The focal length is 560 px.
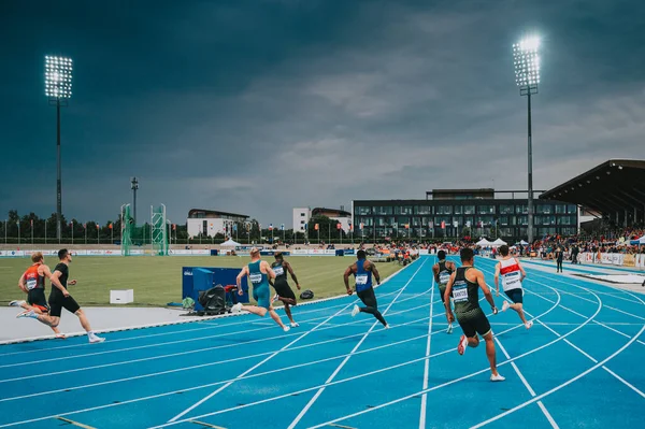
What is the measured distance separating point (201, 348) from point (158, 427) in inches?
186

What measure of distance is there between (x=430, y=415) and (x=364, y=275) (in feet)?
18.8

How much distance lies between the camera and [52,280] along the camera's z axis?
428 inches

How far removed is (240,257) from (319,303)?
191 ft

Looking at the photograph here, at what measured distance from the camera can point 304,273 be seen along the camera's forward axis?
125 ft

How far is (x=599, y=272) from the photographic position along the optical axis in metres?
36.2

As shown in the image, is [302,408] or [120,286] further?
[120,286]

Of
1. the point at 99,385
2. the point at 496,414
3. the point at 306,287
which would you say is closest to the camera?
the point at 496,414

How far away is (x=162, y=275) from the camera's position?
34.8m

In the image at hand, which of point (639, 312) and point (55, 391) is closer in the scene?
point (55, 391)

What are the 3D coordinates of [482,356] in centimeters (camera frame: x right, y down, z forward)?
(290, 258, 1016)

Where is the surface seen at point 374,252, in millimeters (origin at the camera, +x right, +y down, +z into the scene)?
(6406, 4623, 68750)

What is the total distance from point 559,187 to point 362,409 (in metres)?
71.9

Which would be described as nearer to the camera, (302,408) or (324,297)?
(302,408)

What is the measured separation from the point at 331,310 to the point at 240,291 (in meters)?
5.77

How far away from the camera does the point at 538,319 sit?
15.0 m

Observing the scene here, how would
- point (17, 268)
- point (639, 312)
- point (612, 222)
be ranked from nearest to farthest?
point (639, 312) → point (17, 268) → point (612, 222)

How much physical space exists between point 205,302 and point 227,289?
2.98ft

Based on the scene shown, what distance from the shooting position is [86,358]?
10.1 m

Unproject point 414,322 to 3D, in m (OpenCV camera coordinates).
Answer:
(2.42, 2.83, 14.71)

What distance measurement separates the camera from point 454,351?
10672mm

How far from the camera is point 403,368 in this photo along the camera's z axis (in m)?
9.26

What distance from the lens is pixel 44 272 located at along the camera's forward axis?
1156 cm
